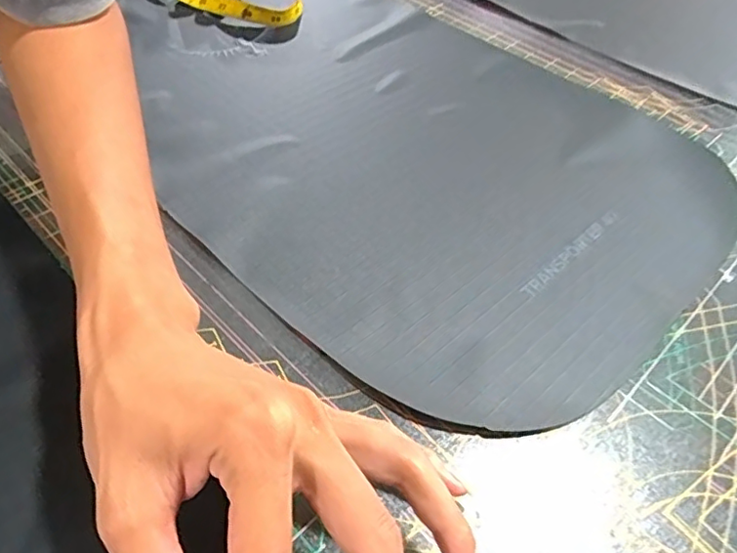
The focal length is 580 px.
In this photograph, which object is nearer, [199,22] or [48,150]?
[48,150]

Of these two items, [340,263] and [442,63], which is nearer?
[340,263]

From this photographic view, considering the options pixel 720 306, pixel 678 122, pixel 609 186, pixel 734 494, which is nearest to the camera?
pixel 734 494

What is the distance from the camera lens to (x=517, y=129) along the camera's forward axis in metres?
0.44

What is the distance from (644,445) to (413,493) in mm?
130

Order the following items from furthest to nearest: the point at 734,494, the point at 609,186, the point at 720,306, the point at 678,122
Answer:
1. the point at 678,122
2. the point at 609,186
3. the point at 720,306
4. the point at 734,494

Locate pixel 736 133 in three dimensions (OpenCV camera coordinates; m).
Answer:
(0.287, -0.113, 0.482)

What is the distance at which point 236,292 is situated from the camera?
0.31 metres

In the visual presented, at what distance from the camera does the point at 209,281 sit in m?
0.32

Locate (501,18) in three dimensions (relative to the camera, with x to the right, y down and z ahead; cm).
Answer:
(12.5, -24.7, 56.6)

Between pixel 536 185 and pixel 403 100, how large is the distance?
0.13 meters

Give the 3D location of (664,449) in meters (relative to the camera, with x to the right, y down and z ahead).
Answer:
(0.136, 0.080, 0.283)

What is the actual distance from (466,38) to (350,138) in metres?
0.18

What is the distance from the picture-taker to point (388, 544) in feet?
0.63

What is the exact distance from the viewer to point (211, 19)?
51.1cm

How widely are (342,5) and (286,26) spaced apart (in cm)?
8.1

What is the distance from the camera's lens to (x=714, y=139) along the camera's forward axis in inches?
18.85

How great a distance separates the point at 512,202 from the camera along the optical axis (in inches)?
15.58

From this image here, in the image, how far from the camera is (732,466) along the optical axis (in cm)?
28.1

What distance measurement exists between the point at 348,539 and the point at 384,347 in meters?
0.12

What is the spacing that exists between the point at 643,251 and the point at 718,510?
0.16 m

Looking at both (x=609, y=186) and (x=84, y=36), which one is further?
(x=609, y=186)

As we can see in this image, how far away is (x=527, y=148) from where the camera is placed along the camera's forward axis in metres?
0.43
